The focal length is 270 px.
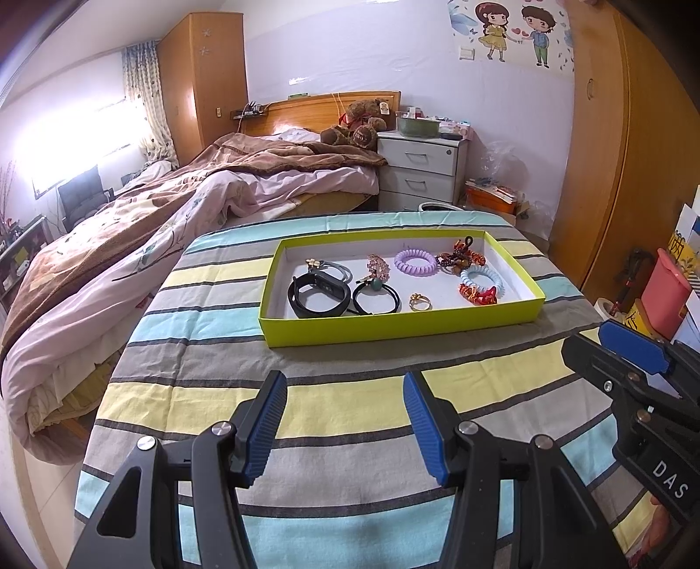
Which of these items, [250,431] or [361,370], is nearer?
[250,431]

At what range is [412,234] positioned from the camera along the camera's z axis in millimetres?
335

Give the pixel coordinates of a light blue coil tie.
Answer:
[481, 278]

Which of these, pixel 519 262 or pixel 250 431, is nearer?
pixel 250 431

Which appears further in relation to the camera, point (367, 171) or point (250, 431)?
point (367, 171)

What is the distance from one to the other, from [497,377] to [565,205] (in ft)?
4.80

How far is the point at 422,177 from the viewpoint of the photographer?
1.14 meters

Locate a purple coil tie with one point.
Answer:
[416, 261]

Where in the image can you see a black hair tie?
[376,300]

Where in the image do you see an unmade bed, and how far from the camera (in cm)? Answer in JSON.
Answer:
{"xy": [131, 228], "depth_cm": 61.2}

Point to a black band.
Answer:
[317, 298]

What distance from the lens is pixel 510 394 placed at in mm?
183

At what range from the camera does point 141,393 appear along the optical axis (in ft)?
0.60

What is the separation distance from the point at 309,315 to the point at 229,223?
0.64 meters

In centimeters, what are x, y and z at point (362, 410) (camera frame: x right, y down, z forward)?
(1.1, 7.6, 18.7)

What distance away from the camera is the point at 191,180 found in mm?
1174

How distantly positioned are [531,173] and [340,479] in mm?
1720

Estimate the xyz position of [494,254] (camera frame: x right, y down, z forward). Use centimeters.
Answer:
(19.6, -6.9, 31.6)

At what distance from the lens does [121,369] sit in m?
0.20

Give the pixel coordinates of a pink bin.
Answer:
(667, 298)

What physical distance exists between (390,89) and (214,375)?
6.062 ft

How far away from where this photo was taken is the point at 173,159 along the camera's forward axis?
1.94 metres

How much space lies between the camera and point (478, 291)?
26.9 cm
